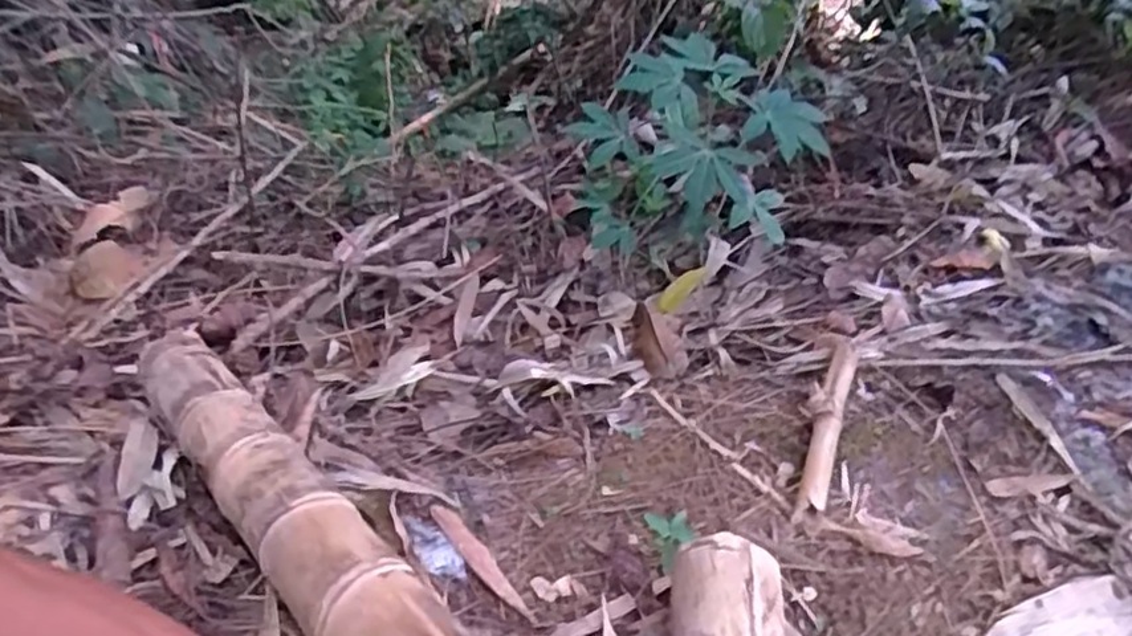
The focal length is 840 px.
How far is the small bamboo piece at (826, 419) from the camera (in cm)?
86.9
